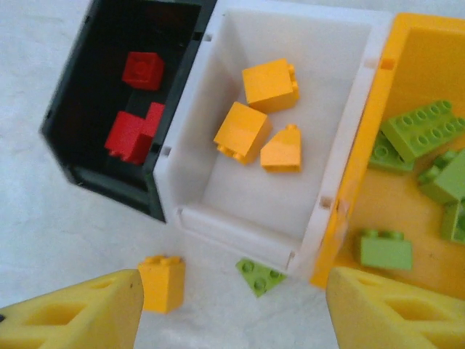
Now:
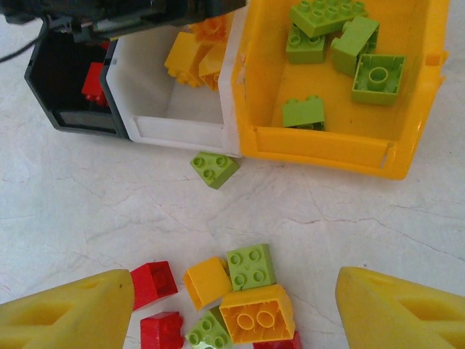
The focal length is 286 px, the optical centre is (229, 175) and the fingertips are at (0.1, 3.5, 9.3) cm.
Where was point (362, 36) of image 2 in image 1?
out of view
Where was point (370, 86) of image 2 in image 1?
out of view
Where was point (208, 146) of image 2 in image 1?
[267, 262]
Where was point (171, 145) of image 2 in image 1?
[219, 245]
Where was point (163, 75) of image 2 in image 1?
[207, 144]
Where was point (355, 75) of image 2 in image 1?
[455, 220]
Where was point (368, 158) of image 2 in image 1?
out of view
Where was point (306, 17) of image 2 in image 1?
[405, 138]
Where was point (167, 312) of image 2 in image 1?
out of view
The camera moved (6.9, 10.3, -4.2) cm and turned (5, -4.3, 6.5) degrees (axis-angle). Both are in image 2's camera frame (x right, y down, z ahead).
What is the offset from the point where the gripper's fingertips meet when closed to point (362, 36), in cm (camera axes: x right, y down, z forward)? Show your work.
In image 1: out of view, so can't triangulate
Estimated depth ≈ 21.4 cm
Right of the camera ≈ 10.1 cm
Down from the camera ≈ -10.5 cm
From the fingertips = (right, down, depth) - fingertips = (10.1, -10.5, 21.4) - (0.1, 3.5, 9.3) = (10.0, -14.0, 12.1) cm
If I closed now, would that point be between the fingertips? no
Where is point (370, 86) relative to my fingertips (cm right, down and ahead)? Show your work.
In image 1: out of view, so can't triangulate
Estimated depth ≈ 21.7 cm
Right of the camera = (x - centre x) × depth / focal length = (370 - 229) × 21.7 / 286 = 10.7 cm
Down from the camera = (y - centre y) × depth / focal length = (86 - 175) × 21.7 / 286 = -6.8 cm
From the fingertips = (right, down, depth) - fingertips = (10.7, -6.8, 21.7) - (0.1, 3.5, 9.3) = (10.6, -10.3, 12.4) cm
If I closed now, would that point be between the fingertips? no
